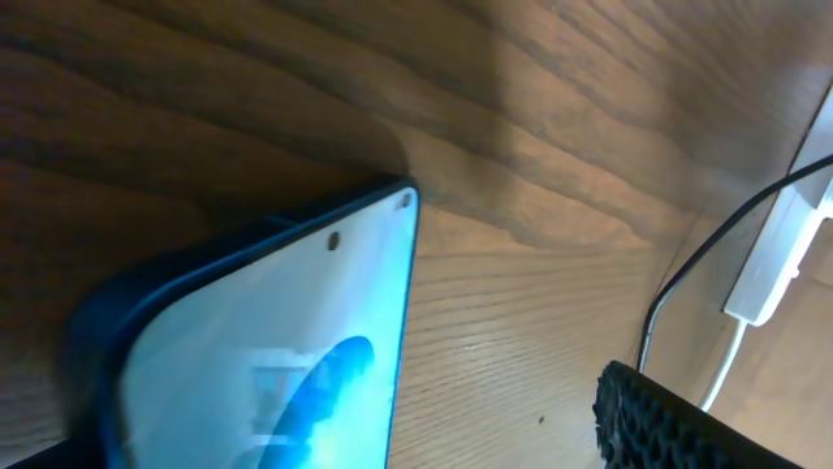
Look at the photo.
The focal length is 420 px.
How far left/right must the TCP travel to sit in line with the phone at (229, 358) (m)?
left by 0.033 m
